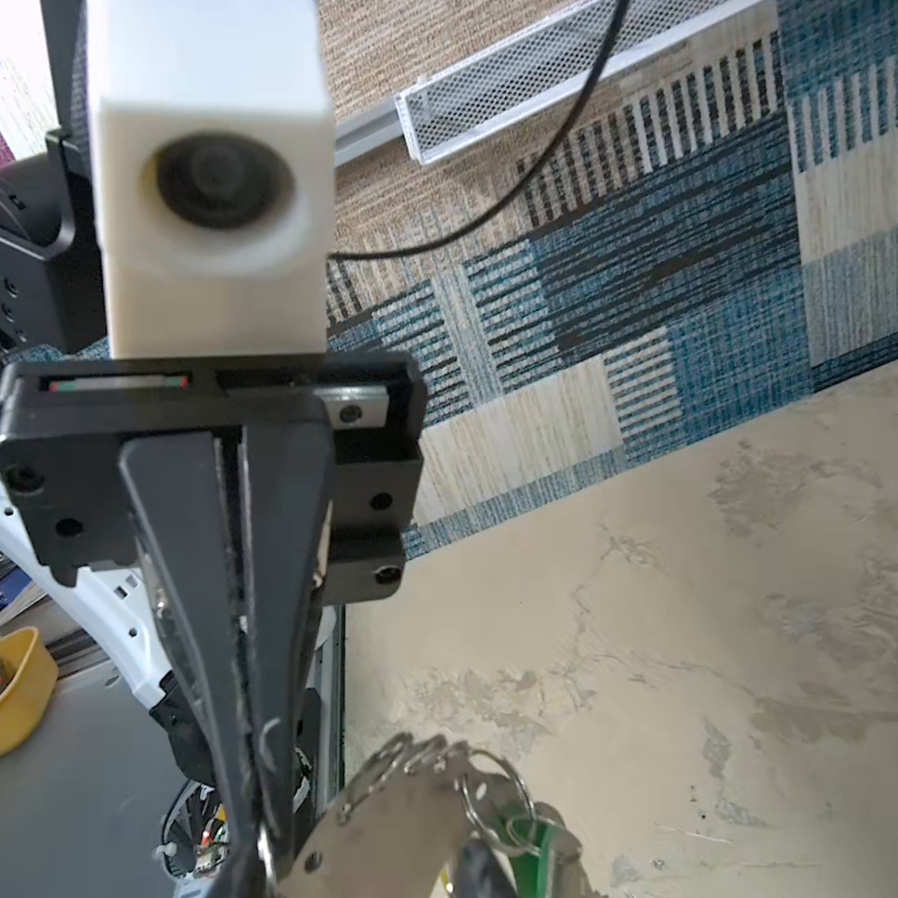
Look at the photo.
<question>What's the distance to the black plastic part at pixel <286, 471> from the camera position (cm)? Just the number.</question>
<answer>13.3</answer>
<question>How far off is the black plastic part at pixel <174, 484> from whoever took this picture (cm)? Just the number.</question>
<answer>12.8</answer>
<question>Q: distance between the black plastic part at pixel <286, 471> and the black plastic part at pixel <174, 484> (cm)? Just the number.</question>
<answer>2.3</answer>
